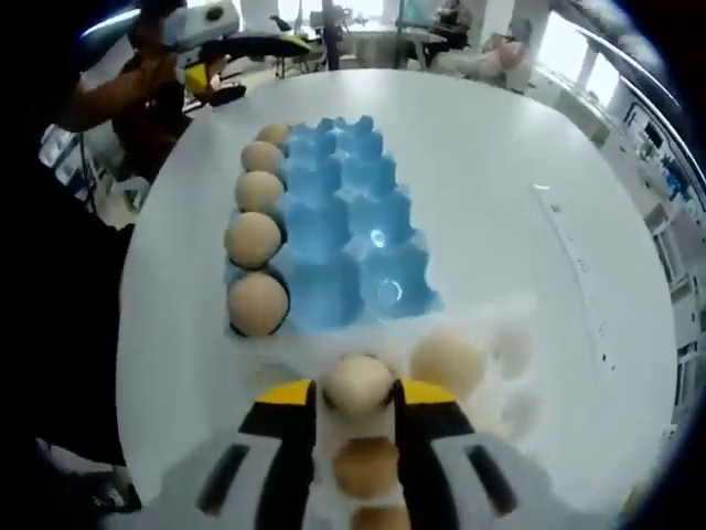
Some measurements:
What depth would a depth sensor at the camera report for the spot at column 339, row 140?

It's about 20.8 cm away.

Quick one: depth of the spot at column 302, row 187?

Roughly 18.4 cm from the viewpoint.

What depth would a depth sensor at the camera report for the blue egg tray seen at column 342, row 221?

Its depth is about 16.9 cm.

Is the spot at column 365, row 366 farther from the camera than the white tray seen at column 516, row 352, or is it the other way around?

The more distant is the white tray seen at column 516, row 352.

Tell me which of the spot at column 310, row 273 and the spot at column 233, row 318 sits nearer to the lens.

That's the spot at column 233, row 318.

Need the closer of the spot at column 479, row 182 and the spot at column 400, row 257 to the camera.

Should be the spot at column 400, row 257.

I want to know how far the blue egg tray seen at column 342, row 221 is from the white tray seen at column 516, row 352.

approx 15.9 cm

